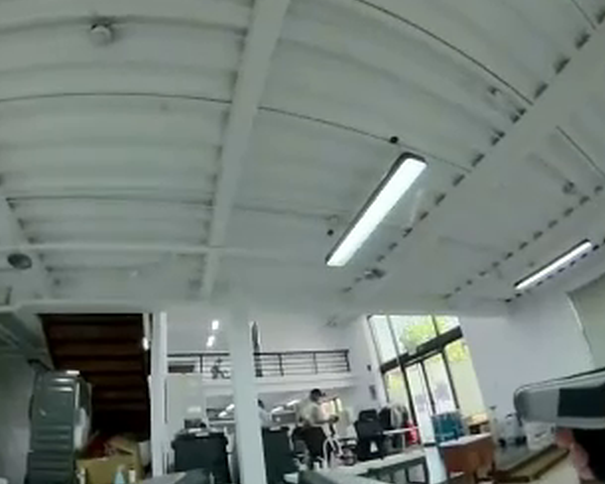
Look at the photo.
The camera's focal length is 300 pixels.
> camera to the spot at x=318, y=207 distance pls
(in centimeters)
275.3cm.
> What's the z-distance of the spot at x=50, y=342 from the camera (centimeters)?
295.4cm.
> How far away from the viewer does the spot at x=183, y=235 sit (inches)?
105.1in.
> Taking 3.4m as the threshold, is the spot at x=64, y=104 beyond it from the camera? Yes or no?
No.
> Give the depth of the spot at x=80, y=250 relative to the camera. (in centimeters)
247.0cm.
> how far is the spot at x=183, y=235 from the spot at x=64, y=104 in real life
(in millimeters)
1470mm.
